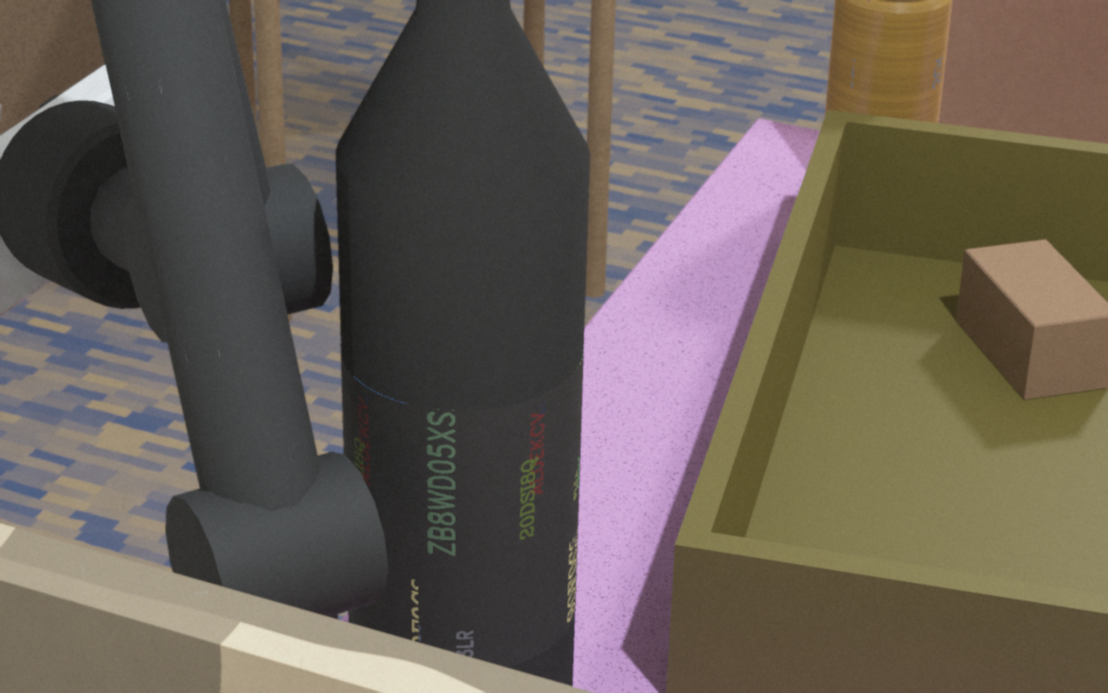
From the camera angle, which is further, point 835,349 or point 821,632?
point 835,349

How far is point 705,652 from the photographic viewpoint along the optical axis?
36.25 inches

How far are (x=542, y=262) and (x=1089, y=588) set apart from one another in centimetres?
32.6

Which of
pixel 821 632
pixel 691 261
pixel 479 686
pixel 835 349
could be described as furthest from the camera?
pixel 691 261

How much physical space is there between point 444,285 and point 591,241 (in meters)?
2.05

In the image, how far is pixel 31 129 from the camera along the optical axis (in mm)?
925

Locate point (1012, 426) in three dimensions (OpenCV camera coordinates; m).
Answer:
(0.213, 0.037, 1.110)

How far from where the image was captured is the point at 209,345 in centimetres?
77.9

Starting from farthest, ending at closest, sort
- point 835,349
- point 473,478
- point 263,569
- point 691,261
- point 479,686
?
1. point 691,261
2. point 835,349
3. point 473,478
4. point 263,569
5. point 479,686

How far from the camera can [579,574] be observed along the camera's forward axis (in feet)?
3.31

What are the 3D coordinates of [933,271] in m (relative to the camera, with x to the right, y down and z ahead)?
(0.196, -0.039, 1.237)

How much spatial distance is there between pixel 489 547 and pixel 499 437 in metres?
0.05

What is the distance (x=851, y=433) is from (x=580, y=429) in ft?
0.86

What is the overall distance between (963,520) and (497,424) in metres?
0.29

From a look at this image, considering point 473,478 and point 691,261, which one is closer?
point 473,478

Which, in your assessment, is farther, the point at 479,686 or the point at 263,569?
the point at 263,569

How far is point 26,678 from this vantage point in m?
0.59

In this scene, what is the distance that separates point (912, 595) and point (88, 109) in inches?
14.37

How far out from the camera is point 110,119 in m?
0.91

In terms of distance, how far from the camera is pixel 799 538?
1.03 meters

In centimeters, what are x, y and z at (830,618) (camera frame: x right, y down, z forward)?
(10.4, 10.2, 89.8)

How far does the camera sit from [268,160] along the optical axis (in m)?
2.71

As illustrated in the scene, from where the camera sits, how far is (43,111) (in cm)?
93.5
